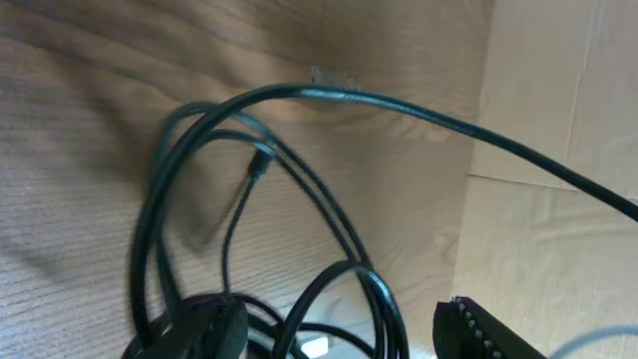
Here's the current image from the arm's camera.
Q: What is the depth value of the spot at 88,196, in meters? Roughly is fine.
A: about 0.20 meters
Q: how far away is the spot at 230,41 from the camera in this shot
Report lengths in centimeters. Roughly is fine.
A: about 25 centimeters
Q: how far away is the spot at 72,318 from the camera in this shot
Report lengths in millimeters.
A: about 201 millimeters
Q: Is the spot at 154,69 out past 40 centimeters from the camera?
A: no
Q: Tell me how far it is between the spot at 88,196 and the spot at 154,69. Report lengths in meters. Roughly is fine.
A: about 0.08 meters
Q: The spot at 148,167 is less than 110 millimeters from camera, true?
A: no
